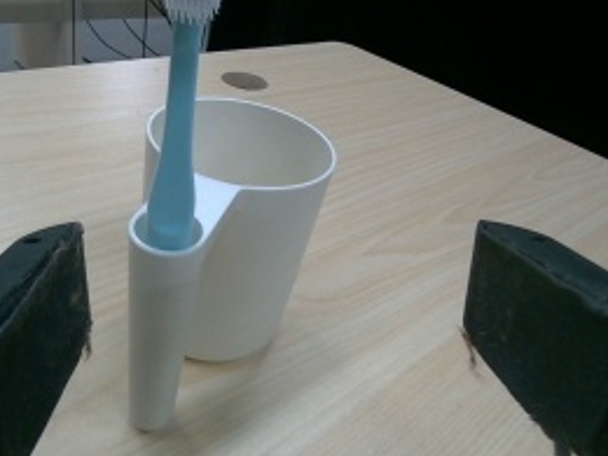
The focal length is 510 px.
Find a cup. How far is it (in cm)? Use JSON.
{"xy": [258, 223], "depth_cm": 17.8}
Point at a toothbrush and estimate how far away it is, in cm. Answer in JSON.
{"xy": [181, 129], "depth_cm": 11.8}
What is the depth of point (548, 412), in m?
0.077
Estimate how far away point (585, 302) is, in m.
0.070
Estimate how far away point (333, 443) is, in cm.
20.7
